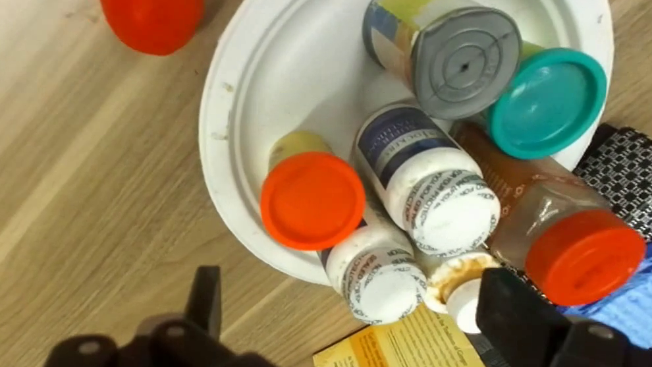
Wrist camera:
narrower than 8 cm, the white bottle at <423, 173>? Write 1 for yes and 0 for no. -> 1
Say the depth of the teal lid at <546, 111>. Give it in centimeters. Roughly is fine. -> approximately 22 cm
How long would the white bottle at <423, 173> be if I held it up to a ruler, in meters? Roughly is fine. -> approximately 0.08 m
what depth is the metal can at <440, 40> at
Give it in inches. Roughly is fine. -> approximately 7 in
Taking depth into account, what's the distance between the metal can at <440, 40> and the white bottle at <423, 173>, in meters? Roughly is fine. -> approximately 0.05 m
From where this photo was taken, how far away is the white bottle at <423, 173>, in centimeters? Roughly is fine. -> approximately 21 cm
